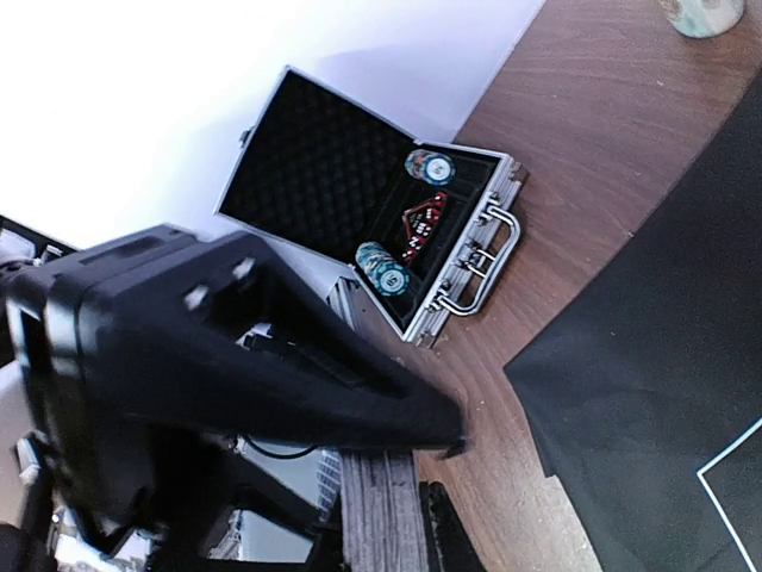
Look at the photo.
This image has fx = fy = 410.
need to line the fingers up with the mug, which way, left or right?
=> Pretty sure it's right.
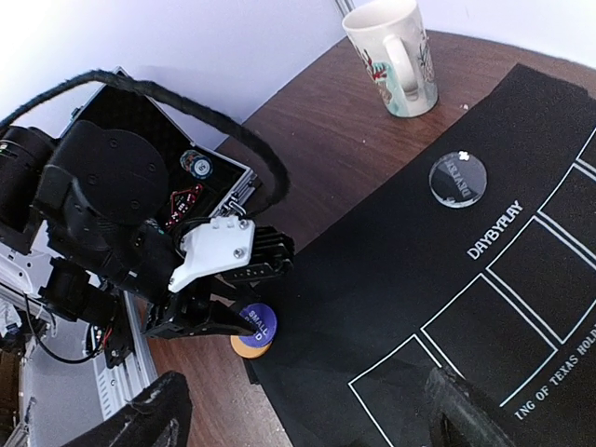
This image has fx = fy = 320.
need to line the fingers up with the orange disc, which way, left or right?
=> Pretty sure it's left.
